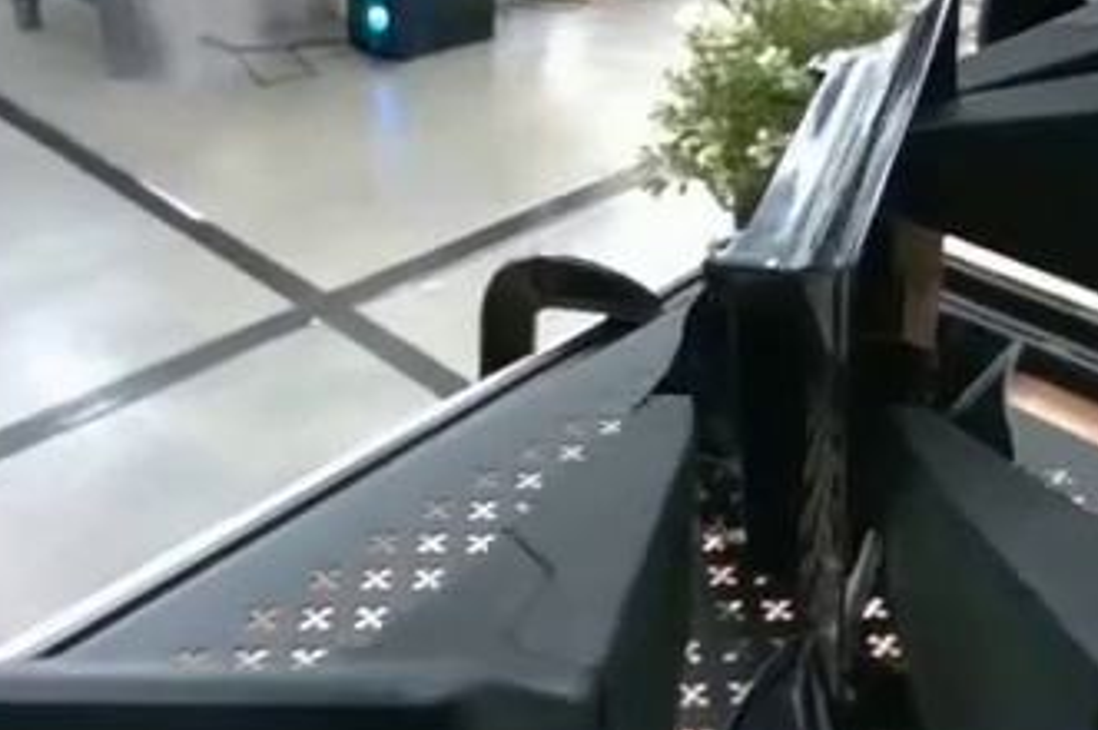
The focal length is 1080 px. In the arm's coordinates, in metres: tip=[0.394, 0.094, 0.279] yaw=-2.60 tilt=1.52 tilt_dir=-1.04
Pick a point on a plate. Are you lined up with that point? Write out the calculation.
Plate: at (797, 383)
Where the gripper would land if it went straight down: (807, 458)
Offset right in the picture: about -0.004 m
Offset up in the picture: about -0.005 m (measured parallel to the ground, though from here the point appears above the landing spot)
Picture right, in the arm's axes = (cos(yaw), sin(yaw)) = (cos(-2.60), sin(-2.60)) = (-0.857, -0.516)
Picture up, in the arm's axes = (-sin(yaw), cos(yaw)) = (0.516, -0.857)
Move = offset right * picture right + offset up * picture up = -0.004 * (-0.857, -0.516) + (-0.005) * (0.516, -0.857) = (0.001, 0.006) m
Target = tip + move = (0.394, 0.094) + (0.001, 0.006) = (0.395, 0.100) m
Length of the move = sqrt(0.001^2 + 0.006^2) = 0.006 m
Lined up (within 0.02 m)? 0.006 < 0.02, so yes
